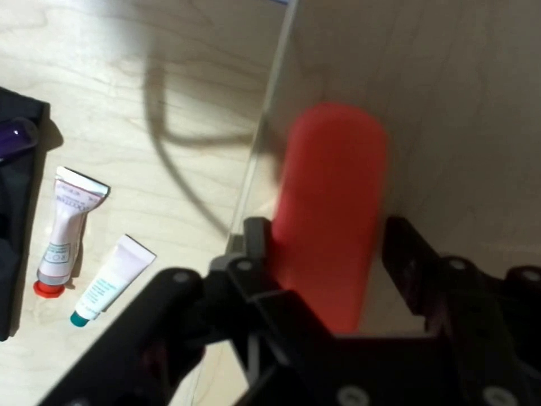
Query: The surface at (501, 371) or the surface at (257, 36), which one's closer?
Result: The surface at (501, 371)
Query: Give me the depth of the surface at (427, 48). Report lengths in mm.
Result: About 144 mm
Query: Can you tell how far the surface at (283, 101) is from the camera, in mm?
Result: About 149 mm
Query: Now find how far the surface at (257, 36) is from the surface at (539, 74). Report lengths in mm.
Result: About 125 mm
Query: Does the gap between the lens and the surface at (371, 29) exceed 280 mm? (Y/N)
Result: N
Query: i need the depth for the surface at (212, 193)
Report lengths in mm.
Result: About 243 mm
